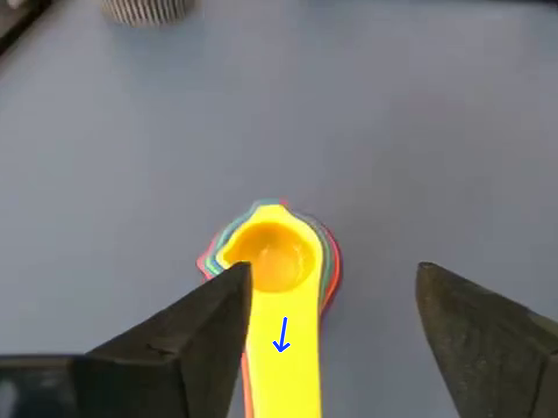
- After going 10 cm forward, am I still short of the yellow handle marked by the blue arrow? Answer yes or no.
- No
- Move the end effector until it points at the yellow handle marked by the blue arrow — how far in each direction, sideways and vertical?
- Move 2.1 cm to the left and 7.9 cm down to align with the yellow handle marked by the blue arrow.
